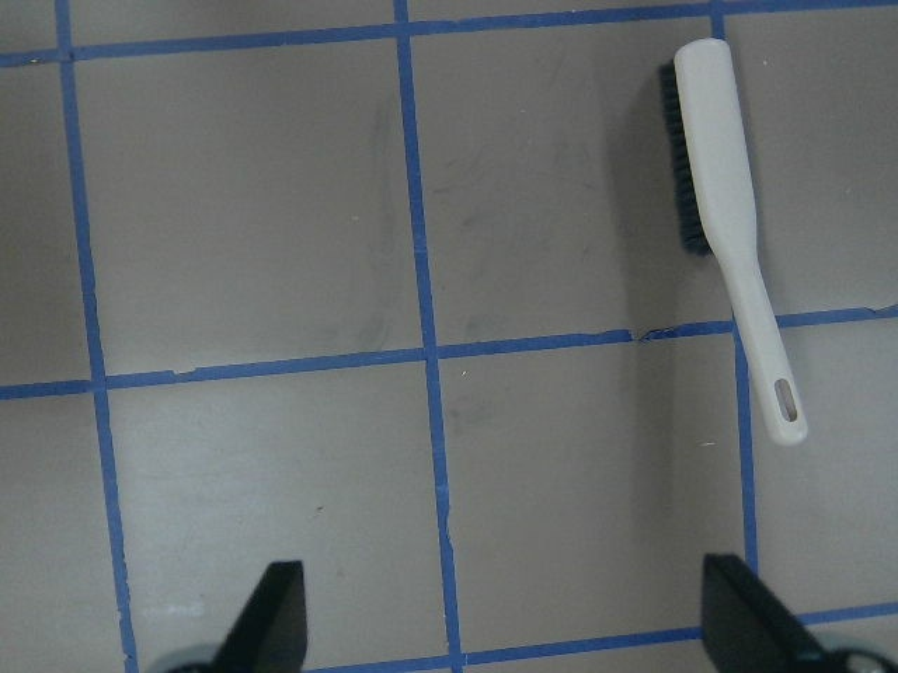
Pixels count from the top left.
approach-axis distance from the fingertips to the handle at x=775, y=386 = 263 millimetres
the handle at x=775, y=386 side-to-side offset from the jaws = 198 millimetres to the right
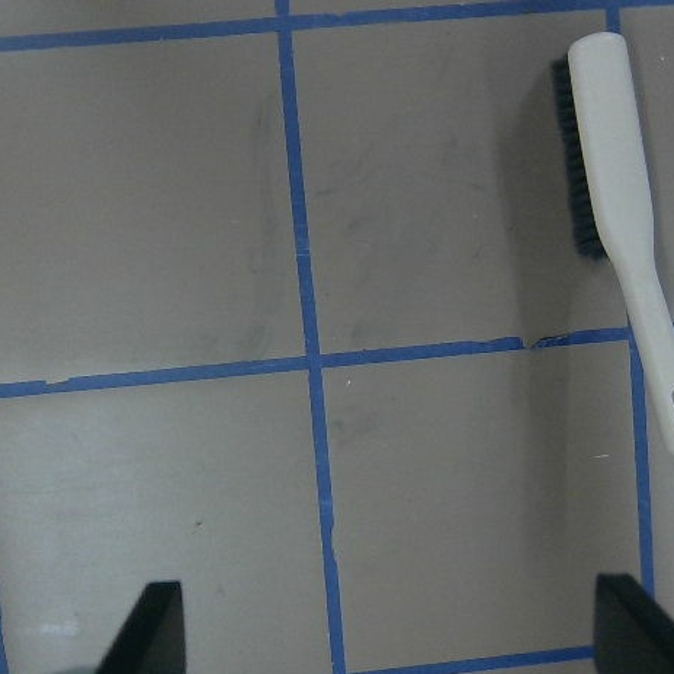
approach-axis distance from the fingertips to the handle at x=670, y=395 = 259 millimetres
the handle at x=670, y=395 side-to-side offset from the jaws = 195 millimetres to the right
